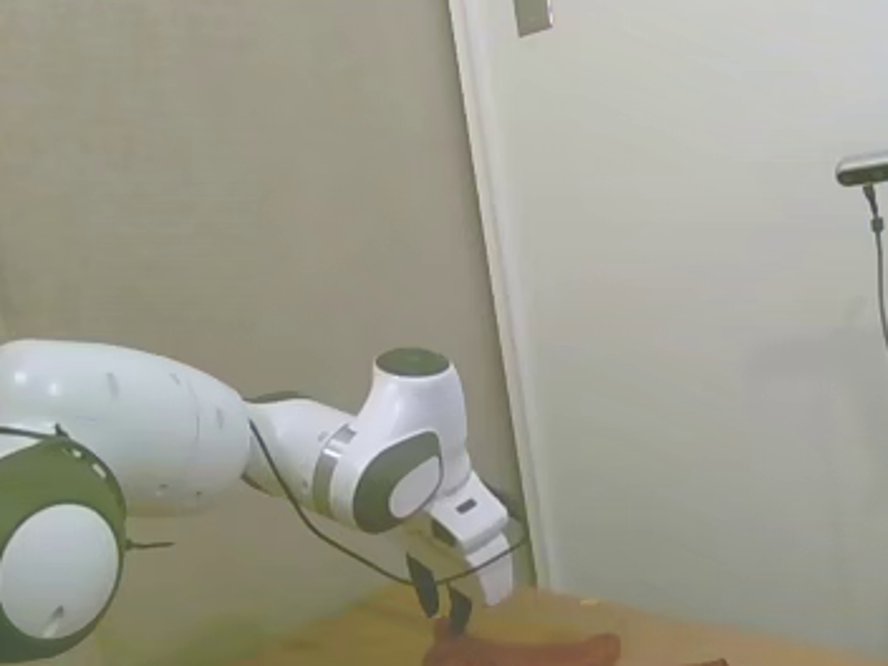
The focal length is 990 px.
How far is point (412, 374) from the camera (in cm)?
88.1
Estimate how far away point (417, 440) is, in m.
0.88
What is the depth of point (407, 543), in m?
1.06
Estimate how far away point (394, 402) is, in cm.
87.3
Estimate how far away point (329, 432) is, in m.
0.87
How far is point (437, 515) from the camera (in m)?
0.95
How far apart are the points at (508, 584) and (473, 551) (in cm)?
6.1
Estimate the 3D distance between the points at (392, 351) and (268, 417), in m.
0.12
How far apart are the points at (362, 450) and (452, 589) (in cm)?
25.2
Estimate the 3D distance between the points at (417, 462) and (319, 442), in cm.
8.7
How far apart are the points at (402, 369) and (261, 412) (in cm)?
12.9
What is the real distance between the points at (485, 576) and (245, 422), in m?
0.35
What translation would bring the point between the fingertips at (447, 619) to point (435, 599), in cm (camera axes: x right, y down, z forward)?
-1.4, -2.3, -0.4
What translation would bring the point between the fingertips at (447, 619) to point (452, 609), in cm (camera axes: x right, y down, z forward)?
1.2, -1.9, -4.8
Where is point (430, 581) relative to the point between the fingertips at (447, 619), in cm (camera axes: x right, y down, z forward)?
-1.6, -4.6, -2.4
